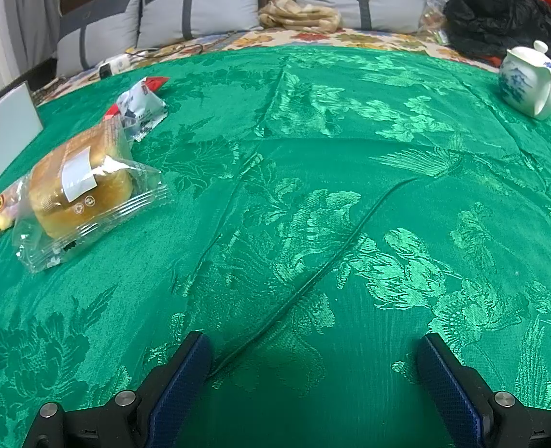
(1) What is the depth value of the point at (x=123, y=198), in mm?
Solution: 154 mm
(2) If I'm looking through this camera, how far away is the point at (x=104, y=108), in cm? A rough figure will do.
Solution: 36 cm
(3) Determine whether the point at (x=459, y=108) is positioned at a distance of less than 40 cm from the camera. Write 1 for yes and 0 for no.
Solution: 1
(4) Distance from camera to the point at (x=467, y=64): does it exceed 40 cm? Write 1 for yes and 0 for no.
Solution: 1
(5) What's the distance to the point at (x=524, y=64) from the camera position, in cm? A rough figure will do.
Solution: 23 cm
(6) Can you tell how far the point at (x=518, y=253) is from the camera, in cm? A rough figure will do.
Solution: 13 cm
